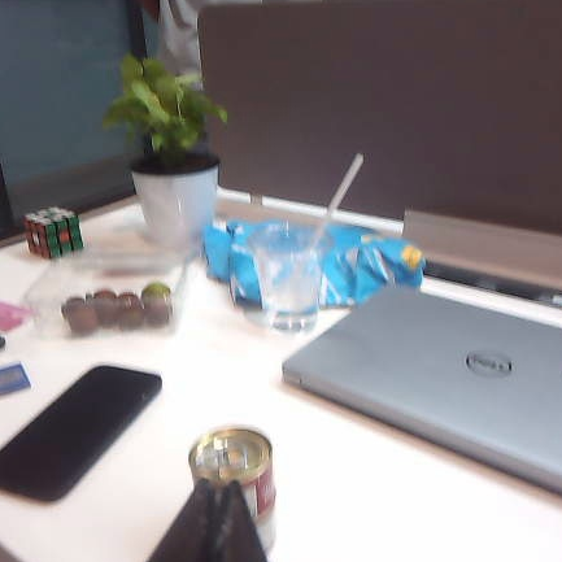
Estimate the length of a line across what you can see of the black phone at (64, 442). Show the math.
Physical size: about 16.2 cm
Endpoints: (11, 491), (142, 371)
Size in pixels = sqrt((142 - 11)^2 + (491 - 371)^2) = 178 px
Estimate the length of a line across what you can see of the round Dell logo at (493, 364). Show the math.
Physical size: about 4.0 cm
Endpoints: (466, 364), (510, 364)
Size in pixels = 510 - 466 = 44 px
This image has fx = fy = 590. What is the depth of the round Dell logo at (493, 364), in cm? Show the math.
Depth = focal length * physical size / size in pixels = 590 * 4.0 / 44 = 53.6 cm
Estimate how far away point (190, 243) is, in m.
0.90
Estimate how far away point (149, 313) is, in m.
0.65
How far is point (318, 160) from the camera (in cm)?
98.7
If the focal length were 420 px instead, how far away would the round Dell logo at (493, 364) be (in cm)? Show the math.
Depth = focal length * physical size / size in pixels = 420 * 4.0 / 44 = 38.2 cm
